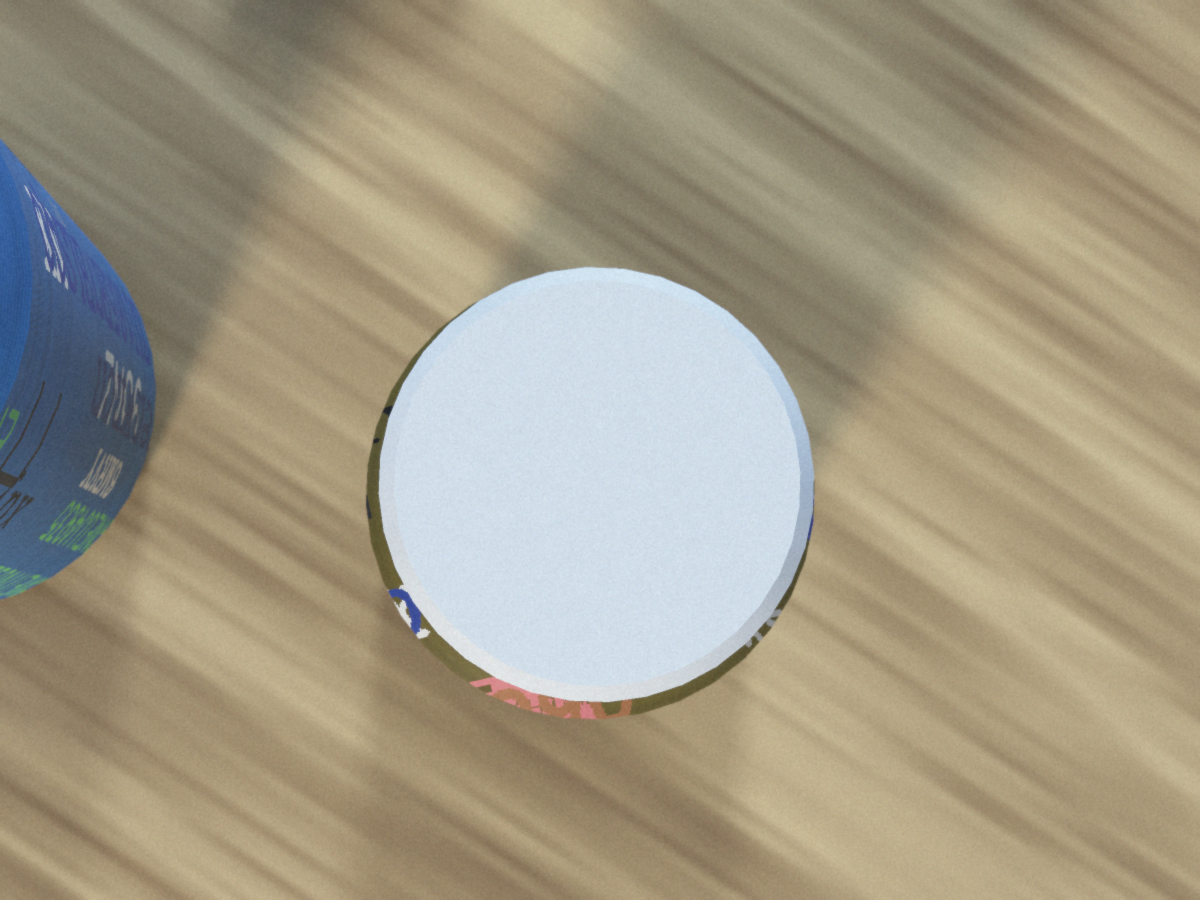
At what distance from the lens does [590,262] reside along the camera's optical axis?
0.433 meters

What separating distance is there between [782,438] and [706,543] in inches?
0.65

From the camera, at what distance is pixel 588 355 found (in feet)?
1.076

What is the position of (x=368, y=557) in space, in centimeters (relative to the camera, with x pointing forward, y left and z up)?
(42.7, 3.8, -1.8)

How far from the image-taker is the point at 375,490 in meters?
0.344

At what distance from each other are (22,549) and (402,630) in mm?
74

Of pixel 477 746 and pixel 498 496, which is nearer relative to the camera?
pixel 498 496

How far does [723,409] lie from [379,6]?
0.454 ft

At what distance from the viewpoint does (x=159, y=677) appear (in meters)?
0.424

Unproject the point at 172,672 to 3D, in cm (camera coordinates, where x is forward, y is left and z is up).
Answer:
(42.4, 7.0, -3.6)

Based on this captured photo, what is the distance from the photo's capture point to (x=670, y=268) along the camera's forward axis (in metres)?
0.434

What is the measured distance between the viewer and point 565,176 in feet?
1.425

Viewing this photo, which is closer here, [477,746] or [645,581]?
[645,581]

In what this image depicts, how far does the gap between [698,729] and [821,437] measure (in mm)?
53

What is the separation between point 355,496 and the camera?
16.85 inches

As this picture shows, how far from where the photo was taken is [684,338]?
1.079ft

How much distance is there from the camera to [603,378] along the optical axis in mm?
328

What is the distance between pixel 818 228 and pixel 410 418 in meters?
0.129

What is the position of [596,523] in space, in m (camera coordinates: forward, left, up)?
(0.326, 0.000, -0.009)

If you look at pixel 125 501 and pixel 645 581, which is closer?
pixel 645 581

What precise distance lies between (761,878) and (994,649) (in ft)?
0.178
